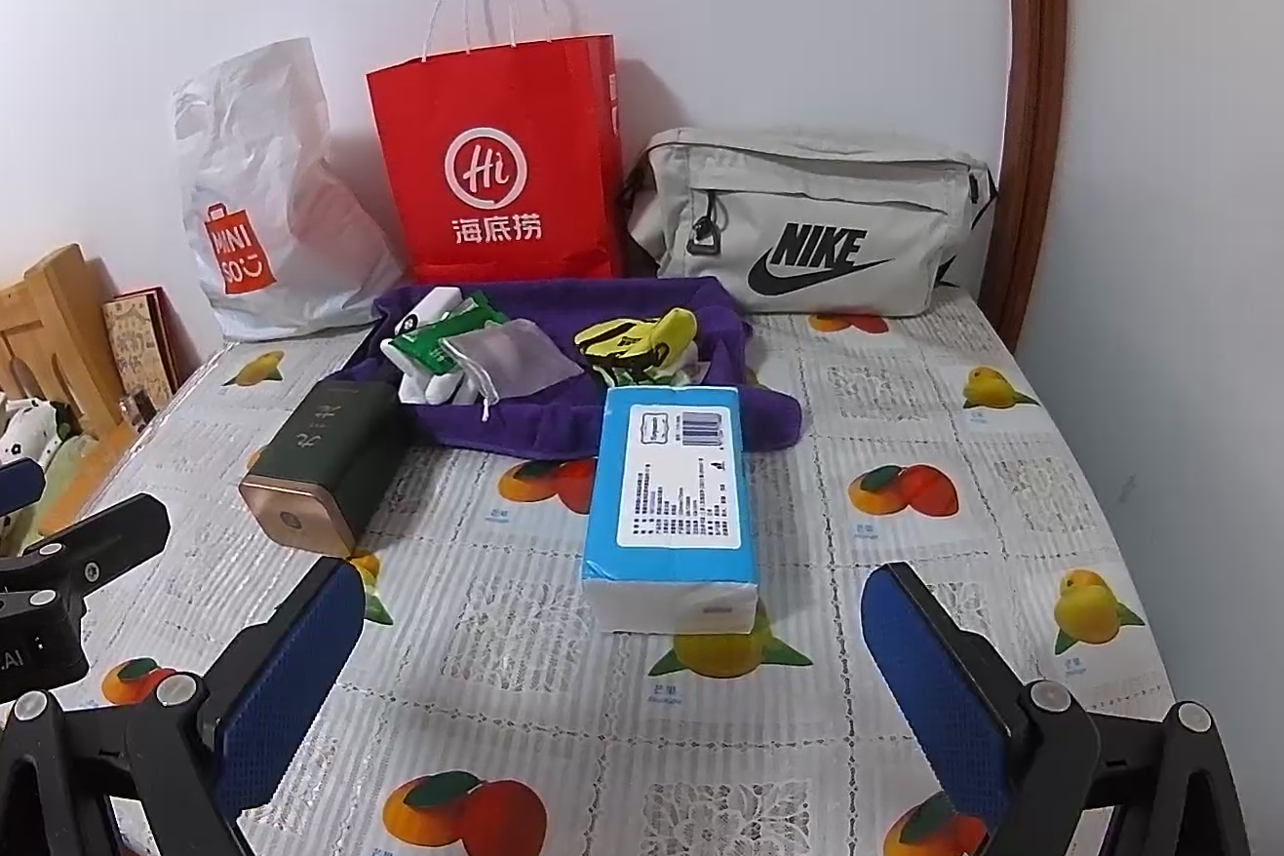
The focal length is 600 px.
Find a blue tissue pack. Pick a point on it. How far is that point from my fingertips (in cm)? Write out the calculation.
Where the fingertips would meet: at (619, 558), depth ≈ 12.9 cm
Blue tissue pack: at (676, 481), depth ≈ 33.5 cm
Ahead = object depth − fingertip depth = 33.5 − 12.9 = 20.6 cm
Right of the fingertips ≈ 3.3 cm
Down from the fingertips ≈ 1.3 cm
Distance = √(ahead² + right² + down²) = √(20.6² + 3.3² + 1.3²) = 20.9 cm
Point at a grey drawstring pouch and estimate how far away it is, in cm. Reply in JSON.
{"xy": [508, 358], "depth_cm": 50.6}
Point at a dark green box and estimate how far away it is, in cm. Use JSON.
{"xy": [323, 450], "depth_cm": 37.1}
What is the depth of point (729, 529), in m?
0.30
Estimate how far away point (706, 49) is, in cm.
57.7
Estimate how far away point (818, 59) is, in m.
0.57
